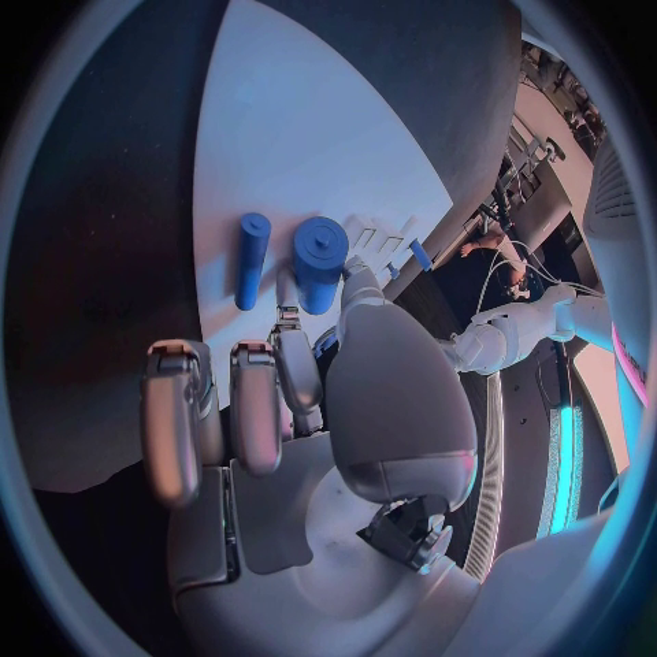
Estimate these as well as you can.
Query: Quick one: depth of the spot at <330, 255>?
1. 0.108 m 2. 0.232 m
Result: 1. 0.108 m
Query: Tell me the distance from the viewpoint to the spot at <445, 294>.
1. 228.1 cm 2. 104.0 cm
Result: 1. 228.1 cm
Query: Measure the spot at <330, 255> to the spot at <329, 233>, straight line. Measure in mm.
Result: 12 mm
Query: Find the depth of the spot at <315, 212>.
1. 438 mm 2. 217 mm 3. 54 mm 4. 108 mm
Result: 4. 108 mm
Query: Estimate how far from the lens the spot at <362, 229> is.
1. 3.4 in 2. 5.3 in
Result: 2. 5.3 in
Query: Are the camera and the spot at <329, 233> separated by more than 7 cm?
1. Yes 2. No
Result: 1. Yes
